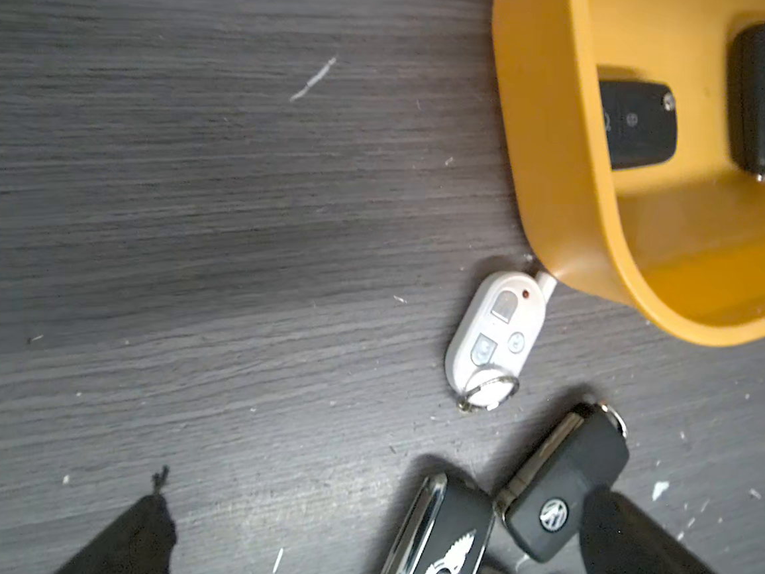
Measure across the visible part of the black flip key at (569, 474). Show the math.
Actual size ≈ 6.8 cm
Edge pixels: (515, 540), (618, 416)
Size in the image = √((618 - 515)² + (540 - 416)²) = 161 px
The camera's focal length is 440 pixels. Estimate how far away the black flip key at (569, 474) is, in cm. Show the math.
Depth = focal length · actual size / size in the image = 440 · 6.8 / 161 = 18.6 cm
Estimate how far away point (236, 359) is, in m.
0.165
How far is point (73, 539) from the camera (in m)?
0.153
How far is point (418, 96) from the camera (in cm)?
17.9
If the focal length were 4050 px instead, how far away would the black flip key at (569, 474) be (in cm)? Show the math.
Depth = focal length · actual size / size in the image = 4050 · 6.8 / 161 = 171.1 cm
